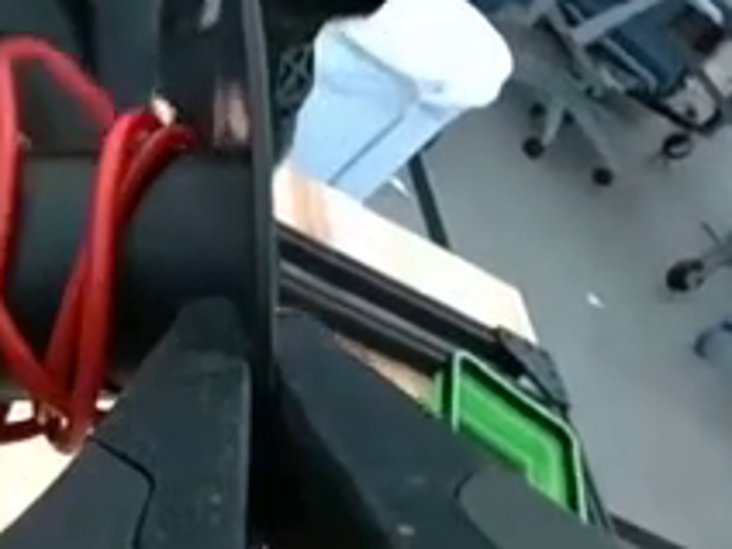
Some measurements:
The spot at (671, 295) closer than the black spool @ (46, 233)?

no

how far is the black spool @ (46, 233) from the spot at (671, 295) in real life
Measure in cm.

Somewhere around 370.5 centimeters.

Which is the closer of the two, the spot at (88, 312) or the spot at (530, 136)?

The spot at (88, 312) is closer.

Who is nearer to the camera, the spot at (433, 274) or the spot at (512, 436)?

The spot at (512, 436) is nearer.

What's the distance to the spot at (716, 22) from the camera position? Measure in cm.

Roughly 371.2 centimeters.

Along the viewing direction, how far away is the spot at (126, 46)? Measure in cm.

It's about 20.4 centimeters away.

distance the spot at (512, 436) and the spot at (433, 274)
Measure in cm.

Around 19.0 centimeters, point to point.

